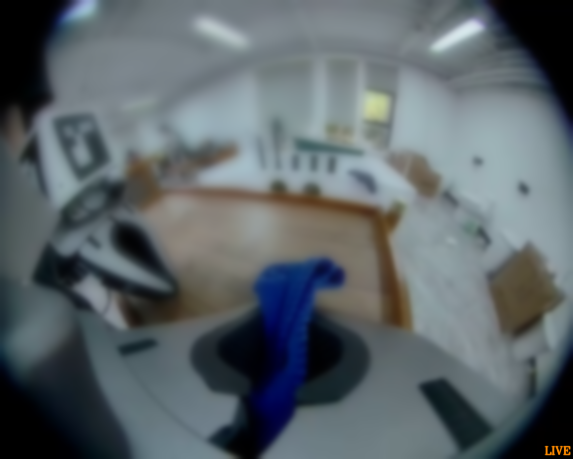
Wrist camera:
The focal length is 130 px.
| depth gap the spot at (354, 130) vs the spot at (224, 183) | 163 centimeters |
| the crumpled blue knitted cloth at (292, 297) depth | 8 centimeters |
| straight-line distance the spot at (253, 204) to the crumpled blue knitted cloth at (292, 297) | 22 centimeters |
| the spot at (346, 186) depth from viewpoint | 67 centimeters |
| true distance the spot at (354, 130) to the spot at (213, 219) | 384 centimeters |
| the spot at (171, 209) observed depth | 29 centimeters |
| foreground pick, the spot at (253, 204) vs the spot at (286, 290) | the spot at (286, 290) |
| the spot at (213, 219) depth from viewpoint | 23 centimeters |
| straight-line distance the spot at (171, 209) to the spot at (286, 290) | 37 centimeters |
